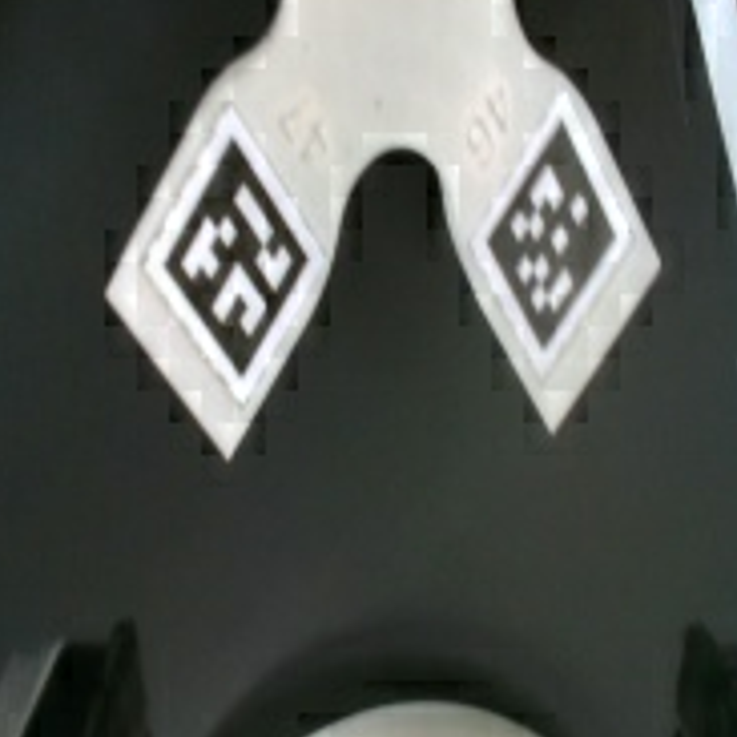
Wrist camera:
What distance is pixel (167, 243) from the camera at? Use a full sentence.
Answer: Pixel (167, 243) lies at roughly 12 centimetres from the camera.
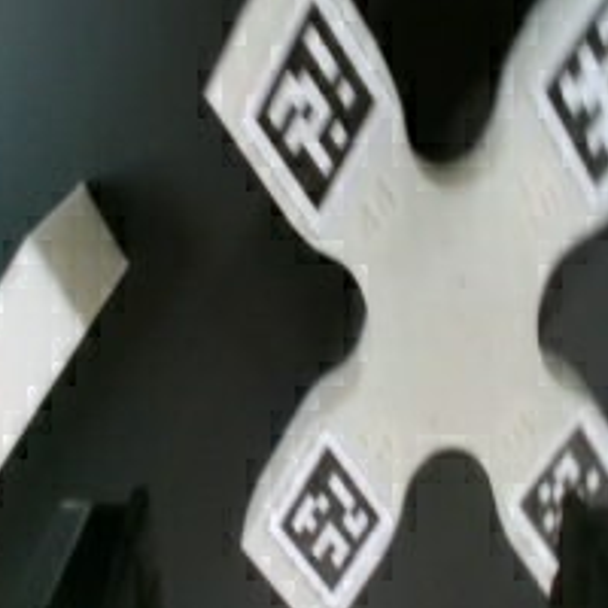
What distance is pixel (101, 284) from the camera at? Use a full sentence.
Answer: Pixel (101, 284) lies at roughly 15 centimetres from the camera.
